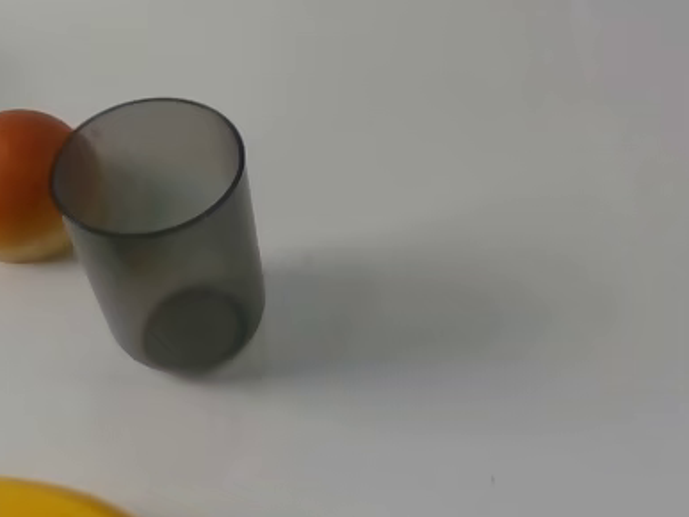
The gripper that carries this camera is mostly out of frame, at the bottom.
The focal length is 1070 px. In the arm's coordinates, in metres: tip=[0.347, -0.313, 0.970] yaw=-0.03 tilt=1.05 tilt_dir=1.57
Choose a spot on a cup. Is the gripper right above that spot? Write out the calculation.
Cup: at (162, 237)
Where the gripper would land: below the picture
Gap right in the picture ≈ -0.086 m
Gap up in the picture ≈ 0.171 m
Picture right, in the arm's axes = (cos(yaw), sin(yaw)) = (cos(-0.03), sin(-0.03)) = (1.000, -0.030)
Picture up, in the arm's axes = (-sin(yaw), cos(yaw)) = (0.030, 1.000)
Move = gap right × picture right + gap up × picture up = -0.086 × (1.000, -0.030) + 0.171 × (0.030, 1.000) = (-0.081, 0.174) m
New position = tip + move = (0.347, -0.313) + (-0.081, 0.174) = (0.266, -0.139) m
Distance to move = √((-0.081)² + 0.174²) = 0.192 m
Lined up (within 0.02 m)? 0.192 ≥ 0.02, so no
